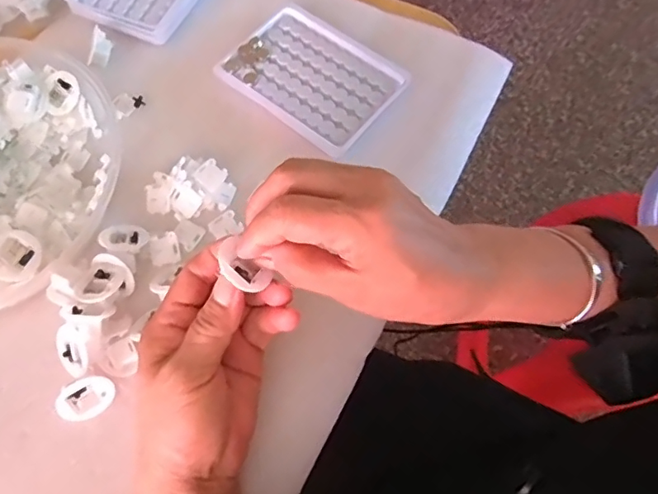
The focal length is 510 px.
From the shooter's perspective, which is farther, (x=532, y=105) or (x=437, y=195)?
(x=532, y=105)

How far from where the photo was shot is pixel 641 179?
4.281ft

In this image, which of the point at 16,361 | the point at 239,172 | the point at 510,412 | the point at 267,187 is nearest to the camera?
the point at 267,187

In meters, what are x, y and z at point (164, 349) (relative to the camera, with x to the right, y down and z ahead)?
(-0.088, 0.054, 0.266)

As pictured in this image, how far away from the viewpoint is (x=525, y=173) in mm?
1266

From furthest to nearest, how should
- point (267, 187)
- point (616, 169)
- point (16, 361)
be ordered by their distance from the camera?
point (616, 169) → point (16, 361) → point (267, 187)

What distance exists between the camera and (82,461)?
0.296 m

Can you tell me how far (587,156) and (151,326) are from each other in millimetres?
1273

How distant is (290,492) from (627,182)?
4.103 feet

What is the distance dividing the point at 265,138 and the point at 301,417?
20.1 centimetres

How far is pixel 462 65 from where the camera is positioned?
1.420 feet

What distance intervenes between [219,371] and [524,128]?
121.7 centimetres

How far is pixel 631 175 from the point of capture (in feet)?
4.266

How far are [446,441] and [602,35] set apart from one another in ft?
4.544

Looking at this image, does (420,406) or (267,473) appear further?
(420,406)

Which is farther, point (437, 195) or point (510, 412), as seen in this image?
point (510, 412)

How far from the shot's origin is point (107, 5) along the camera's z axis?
0.414 m

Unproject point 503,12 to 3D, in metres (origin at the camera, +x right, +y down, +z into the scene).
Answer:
(0.477, -0.651, 1.471)

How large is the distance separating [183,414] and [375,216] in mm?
134

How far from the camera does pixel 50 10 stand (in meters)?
0.431

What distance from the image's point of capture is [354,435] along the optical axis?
0.454 meters

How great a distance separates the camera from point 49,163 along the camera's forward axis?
0.364 metres

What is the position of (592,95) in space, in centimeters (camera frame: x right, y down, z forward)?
(65.5, -38.3, 136.7)
